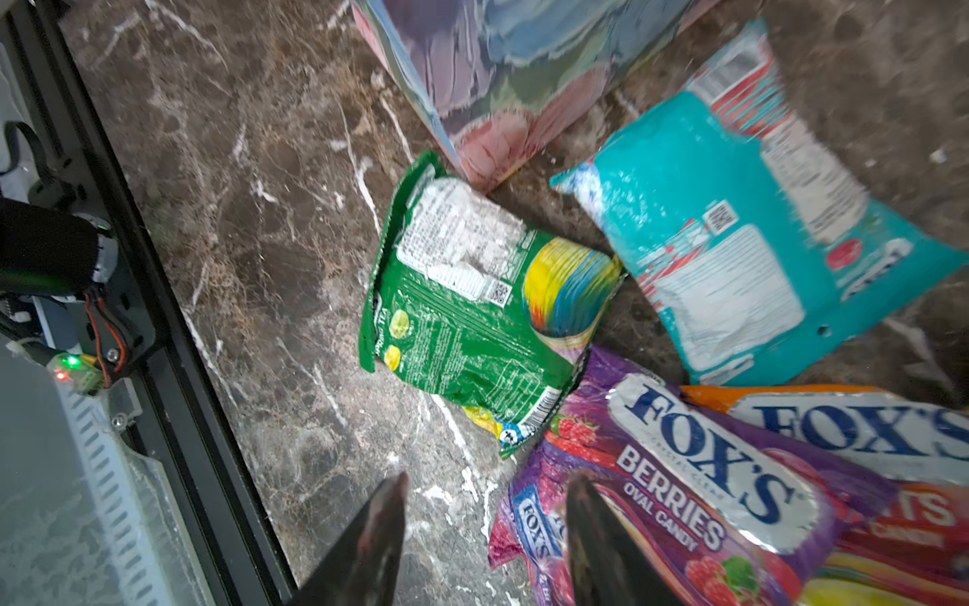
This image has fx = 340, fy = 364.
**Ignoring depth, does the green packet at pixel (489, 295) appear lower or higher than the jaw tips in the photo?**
higher

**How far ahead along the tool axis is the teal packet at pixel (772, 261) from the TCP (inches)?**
approximately 3.9 inches

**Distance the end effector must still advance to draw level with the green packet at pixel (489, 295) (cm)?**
approximately 10.7 centimeters

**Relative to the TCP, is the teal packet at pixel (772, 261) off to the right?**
yes

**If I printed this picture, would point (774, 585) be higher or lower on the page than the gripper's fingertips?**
lower

